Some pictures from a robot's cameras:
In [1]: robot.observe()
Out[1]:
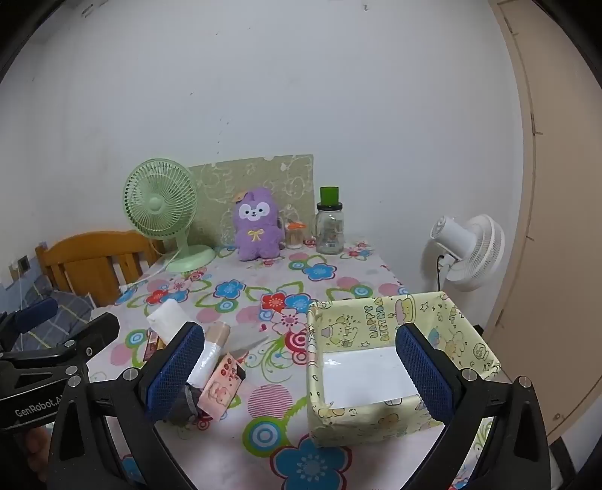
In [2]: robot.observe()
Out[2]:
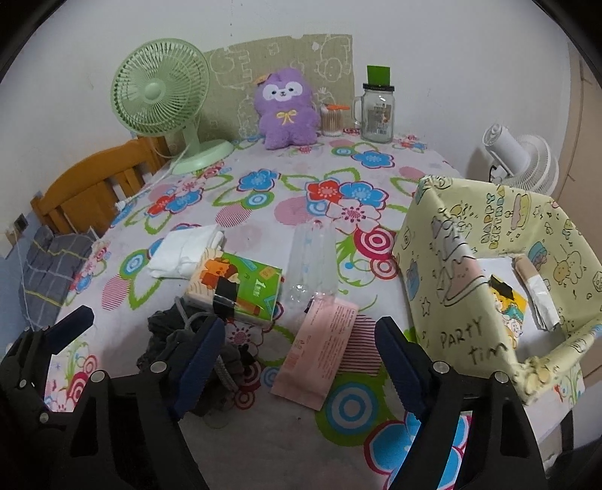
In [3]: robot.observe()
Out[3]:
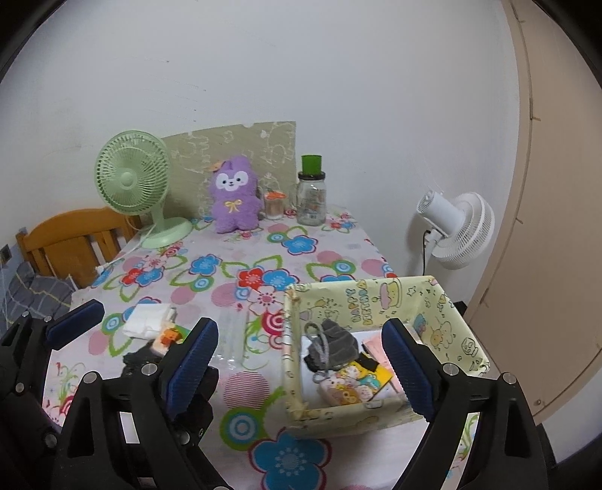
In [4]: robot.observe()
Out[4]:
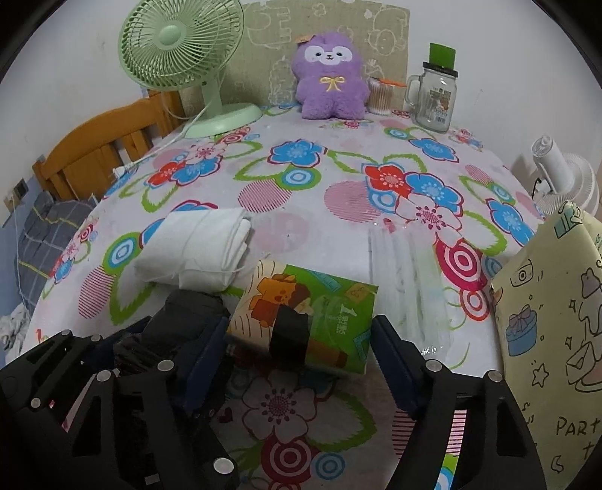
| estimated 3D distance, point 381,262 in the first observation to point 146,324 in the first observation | 59 cm. |
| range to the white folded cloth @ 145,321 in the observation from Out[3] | 30 cm. |
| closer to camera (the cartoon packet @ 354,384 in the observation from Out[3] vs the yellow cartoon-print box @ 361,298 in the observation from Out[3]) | The cartoon packet. |
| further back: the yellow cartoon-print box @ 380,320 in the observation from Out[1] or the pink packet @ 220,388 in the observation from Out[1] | The yellow cartoon-print box. |
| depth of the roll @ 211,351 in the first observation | 26 cm. |
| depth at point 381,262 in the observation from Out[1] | 60 cm. |
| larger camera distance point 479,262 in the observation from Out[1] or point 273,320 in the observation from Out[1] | Point 479,262 in the observation from Out[1]. |
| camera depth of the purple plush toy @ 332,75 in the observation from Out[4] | 32 cm. |
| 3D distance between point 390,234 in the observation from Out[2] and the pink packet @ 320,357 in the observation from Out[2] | 16 cm. |
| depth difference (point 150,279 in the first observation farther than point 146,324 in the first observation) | 18 cm. |
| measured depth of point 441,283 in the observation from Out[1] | 73 cm. |
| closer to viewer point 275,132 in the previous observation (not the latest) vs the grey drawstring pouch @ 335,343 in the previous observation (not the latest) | The grey drawstring pouch @ 335,343 in the previous observation (not the latest). |
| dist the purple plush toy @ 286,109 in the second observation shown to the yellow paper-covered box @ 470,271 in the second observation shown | 49 cm. |
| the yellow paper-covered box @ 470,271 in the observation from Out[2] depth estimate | 9 cm. |
